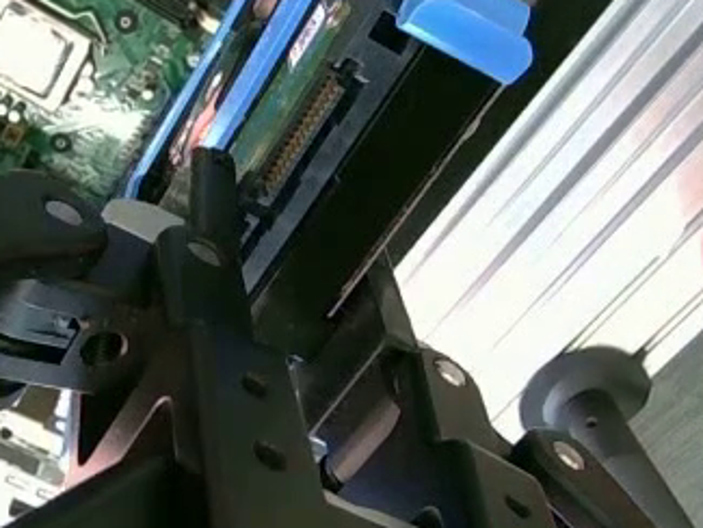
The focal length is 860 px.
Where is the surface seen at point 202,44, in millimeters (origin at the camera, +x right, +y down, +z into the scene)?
(-75, -110, 426)

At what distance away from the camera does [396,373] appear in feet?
0.43

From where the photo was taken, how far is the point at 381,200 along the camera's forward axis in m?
0.14

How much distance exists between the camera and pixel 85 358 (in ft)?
0.36

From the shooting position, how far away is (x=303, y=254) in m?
0.14

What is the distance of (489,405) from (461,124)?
0.46 m

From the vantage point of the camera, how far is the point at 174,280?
0.346 feet

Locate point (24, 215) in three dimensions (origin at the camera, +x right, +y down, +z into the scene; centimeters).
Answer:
(-4.0, -0.6, 10.1)

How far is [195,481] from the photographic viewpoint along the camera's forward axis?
77 mm

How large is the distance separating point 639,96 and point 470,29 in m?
0.39

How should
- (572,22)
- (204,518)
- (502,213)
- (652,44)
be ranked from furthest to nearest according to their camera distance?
(502,213)
(652,44)
(572,22)
(204,518)

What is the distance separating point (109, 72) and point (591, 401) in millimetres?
352

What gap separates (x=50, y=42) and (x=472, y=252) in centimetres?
26.5

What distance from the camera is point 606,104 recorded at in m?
0.48

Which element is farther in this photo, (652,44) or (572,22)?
(652,44)

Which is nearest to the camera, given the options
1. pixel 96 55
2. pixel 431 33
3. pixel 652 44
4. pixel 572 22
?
pixel 431 33

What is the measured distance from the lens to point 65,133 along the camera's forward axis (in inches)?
17.29

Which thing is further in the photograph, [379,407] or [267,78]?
[267,78]

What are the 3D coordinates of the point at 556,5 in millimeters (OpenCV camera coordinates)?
(62, -79, 279)

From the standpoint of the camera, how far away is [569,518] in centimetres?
11.5

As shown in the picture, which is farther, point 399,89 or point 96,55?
point 96,55

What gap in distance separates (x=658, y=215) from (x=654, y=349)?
3.74 inches

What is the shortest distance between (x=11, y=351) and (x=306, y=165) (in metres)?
0.06
